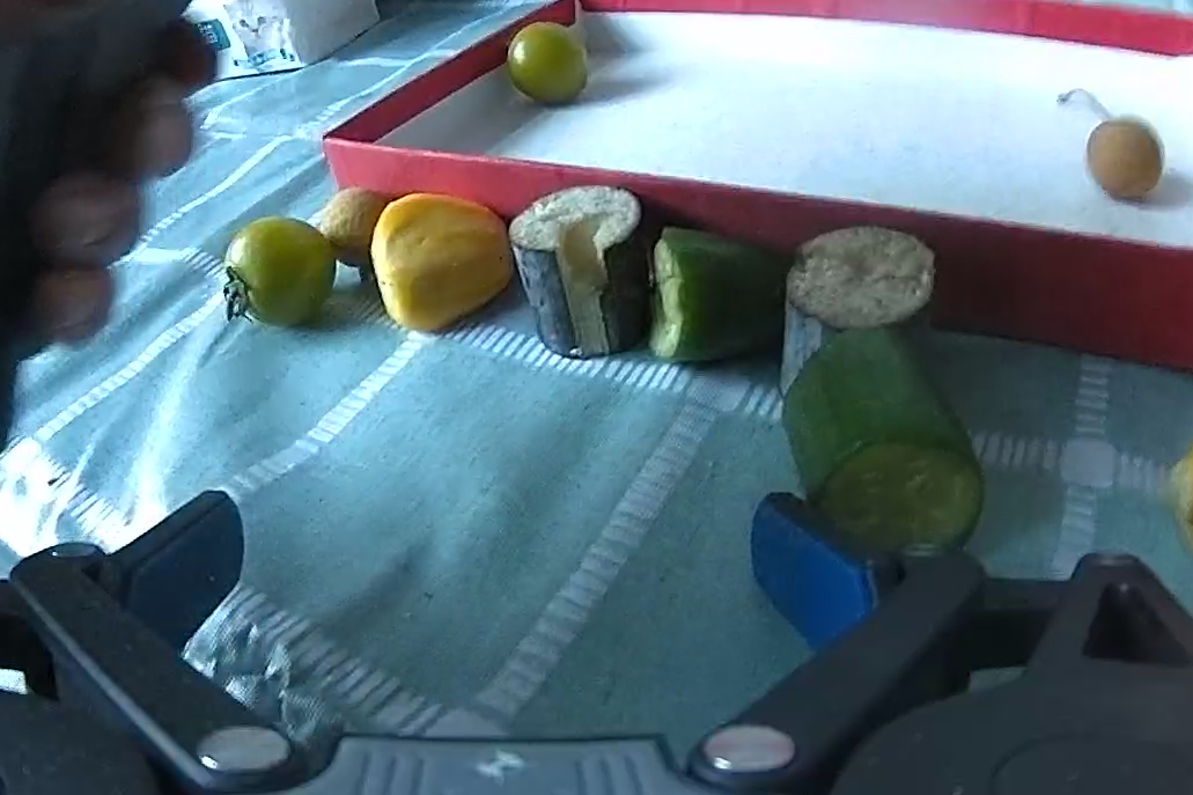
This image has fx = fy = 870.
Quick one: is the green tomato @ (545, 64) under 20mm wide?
no
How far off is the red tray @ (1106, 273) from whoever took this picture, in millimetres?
Around 157mm.
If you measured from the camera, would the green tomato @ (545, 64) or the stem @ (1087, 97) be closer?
The stem sits closer.
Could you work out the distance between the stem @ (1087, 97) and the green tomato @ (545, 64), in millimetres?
Around 226mm.
